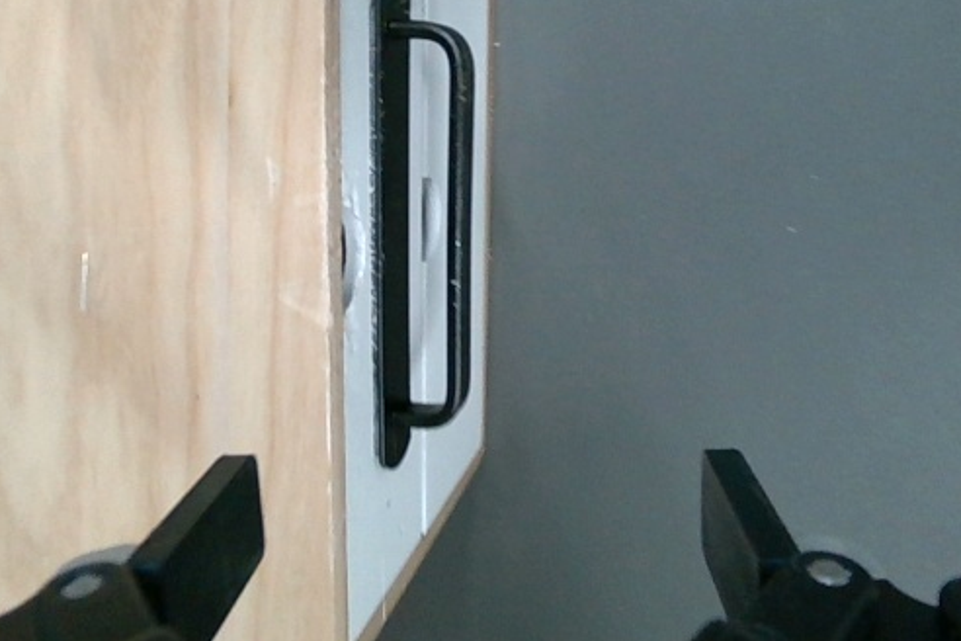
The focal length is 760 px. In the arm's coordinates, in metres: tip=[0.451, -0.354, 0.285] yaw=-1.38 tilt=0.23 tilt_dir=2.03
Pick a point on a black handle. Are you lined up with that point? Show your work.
Black handle: at (459, 229)
Spot straight below the gripper: (623, 246)
Error right in the picture ≈ -0.048 m
Error up in the picture ≈ 0.037 m
Picture right, in the arm's axes = (cos(yaw), sin(yaw)) = (cos(-1.38), sin(-1.38)) = (0.190, -0.982)
Picture up, in the arm's axes = (-sin(yaw), cos(yaw)) = (0.982, 0.190)
Move = error right × picture right + error up × picture up = -0.048 × (0.190, -0.982) + 0.037 × (0.982, 0.190) = (0.027, 0.054) m
Target = tip + move = (0.451, -0.354) + (0.027, 0.054) = (0.478, -0.300) m
Length of the move = √(0.027² + 0.054²) = 0.060 m
Lined up (within 0.02 m)? 0.060 ≥ 0.02, so no
